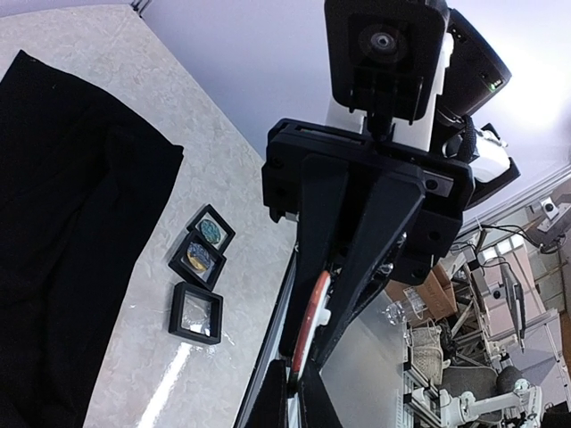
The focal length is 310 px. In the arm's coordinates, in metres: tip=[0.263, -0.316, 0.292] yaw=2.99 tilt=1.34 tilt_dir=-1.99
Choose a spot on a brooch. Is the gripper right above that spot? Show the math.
Brooch: at (310, 319)
Where the gripper would land: (81, 398)
Gap right in the image ~ -0.007 m, ignoring height (the point only appears right of the landing spot because of the viewpoint)
Gap up in the image ~ 0.012 m
Image right, in the arm's axes = (cos(yaw), sin(yaw)) = (cos(2.99), sin(2.99)) = (-0.989, 0.151)
Image up, in the arm's axes = (-sin(yaw), cos(yaw)) = (-0.151, -0.989)
Move = gap right * image right + gap up * image up = -0.007 * (-0.989, 0.151) + 0.012 * (-0.151, -0.989) = (0.005, -0.013) m
New position = tip + move = (0.263, -0.316) + (0.005, -0.013) = (0.268, -0.329) m
Distance to move = sqrt(0.005**2 + (-0.013)**2) = 0.014 m
Lined up (within 0.02 m)? 0.014 < 0.02, so yes
